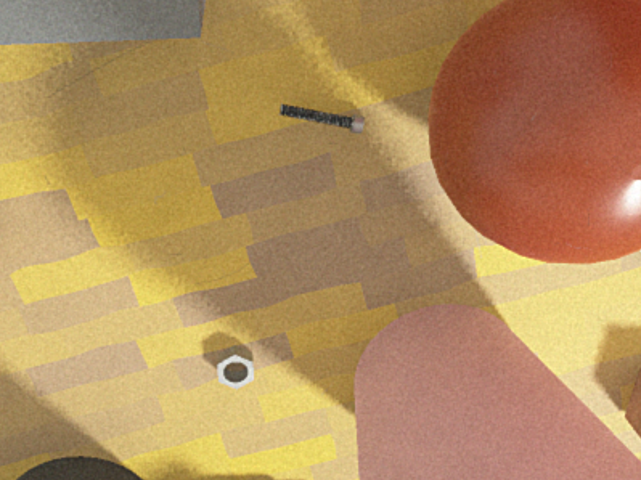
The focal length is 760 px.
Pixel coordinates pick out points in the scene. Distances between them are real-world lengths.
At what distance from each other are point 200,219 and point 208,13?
5.1 centimetres

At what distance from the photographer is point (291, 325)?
0.684ft

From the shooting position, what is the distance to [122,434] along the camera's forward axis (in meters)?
0.217

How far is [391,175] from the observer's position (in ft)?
0.634

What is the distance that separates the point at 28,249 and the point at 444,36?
0.115m

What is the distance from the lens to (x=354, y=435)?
22.7cm

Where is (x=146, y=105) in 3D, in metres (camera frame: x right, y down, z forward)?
(-0.041, -0.032, 0.178)

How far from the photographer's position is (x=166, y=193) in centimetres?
18.8

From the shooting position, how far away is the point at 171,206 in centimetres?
19.0

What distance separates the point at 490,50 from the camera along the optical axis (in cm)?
14.4

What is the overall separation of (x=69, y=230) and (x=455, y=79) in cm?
10.2

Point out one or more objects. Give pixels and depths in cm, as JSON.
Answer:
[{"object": "ball", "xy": [571, 121], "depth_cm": 13.4}, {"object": "nut", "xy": [238, 376], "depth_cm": 21.1}, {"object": "bolt", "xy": [325, 117], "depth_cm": 18.1}, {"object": "cup", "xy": [485, 432], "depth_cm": 15.3}]

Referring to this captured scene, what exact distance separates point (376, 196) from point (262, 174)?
0.030 meters

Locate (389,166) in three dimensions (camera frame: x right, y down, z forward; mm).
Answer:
(17, -19, 192)

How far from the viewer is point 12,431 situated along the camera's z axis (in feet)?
0.697
